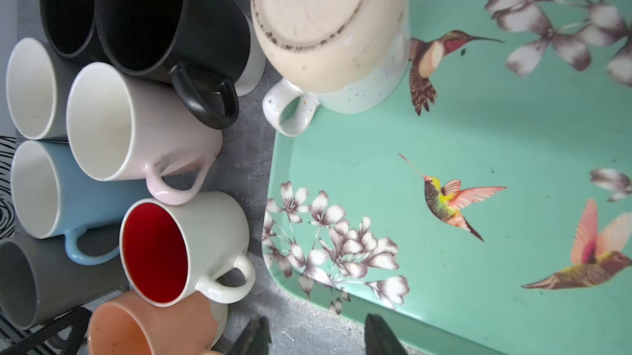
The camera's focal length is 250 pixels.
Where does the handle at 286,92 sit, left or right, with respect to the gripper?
left
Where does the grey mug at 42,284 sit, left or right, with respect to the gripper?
left
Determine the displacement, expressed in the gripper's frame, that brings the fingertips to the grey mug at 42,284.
22.9 cm left, then 7.3 cm down, then 9.1 cm forward
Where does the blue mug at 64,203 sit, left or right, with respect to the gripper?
left
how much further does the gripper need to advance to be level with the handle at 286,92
around 11.9 cm
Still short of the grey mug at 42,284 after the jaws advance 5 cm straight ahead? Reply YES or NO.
YES
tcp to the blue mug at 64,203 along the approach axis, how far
around 12.1 cm
